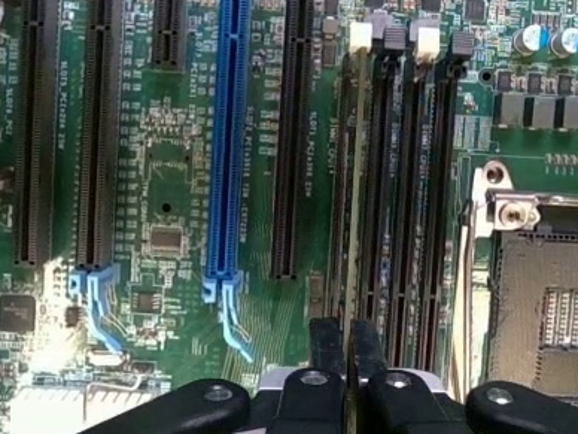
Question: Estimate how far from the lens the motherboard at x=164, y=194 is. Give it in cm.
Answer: The camera is 19.1 cm from the motherboard at x=164, y=194.

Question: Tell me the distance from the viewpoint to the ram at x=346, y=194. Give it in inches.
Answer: 7.5 in.

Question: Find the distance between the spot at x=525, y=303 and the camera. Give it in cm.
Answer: Around 19.8 cm.

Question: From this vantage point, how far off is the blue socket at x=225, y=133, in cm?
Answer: 18.4 cm, roughly.

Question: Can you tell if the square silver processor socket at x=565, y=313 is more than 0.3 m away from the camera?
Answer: nope

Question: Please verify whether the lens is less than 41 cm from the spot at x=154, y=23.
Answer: yep

